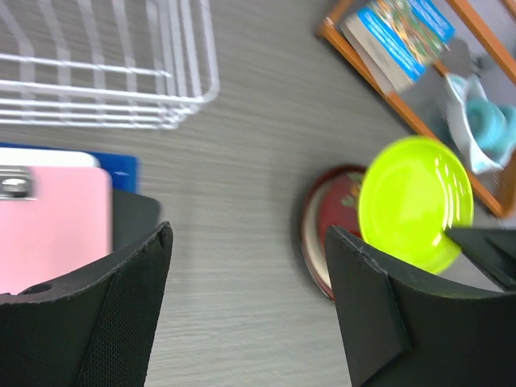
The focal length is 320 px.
Q: Say someone nudges the dish rack @ x=86, y=64 straight away from the middle of the picture. Would it slide right or left?
A: left
Q: If the camera pans left, will the dish rack @ x=86, y=64 drift toward the middle of the frame?
A: yes
Q: If the plate @ x=416, y=193 were dragged vertically to the bottom of the photo, would the bottom-right quarter contain it?
A: yes
Q: After a vertical flip (top swapped with bottom), which half of the image would the plate @ x=416, y=193 be in, right or left?
A: right
